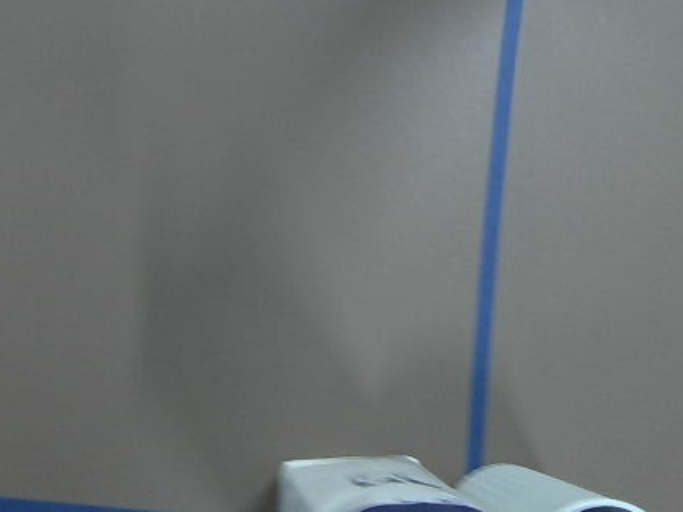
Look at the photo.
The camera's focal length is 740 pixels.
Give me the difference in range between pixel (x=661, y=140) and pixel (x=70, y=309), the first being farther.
3.6 in
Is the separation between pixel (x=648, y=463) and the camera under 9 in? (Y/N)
N
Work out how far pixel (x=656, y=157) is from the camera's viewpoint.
18.7 in
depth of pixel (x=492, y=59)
18.0 in
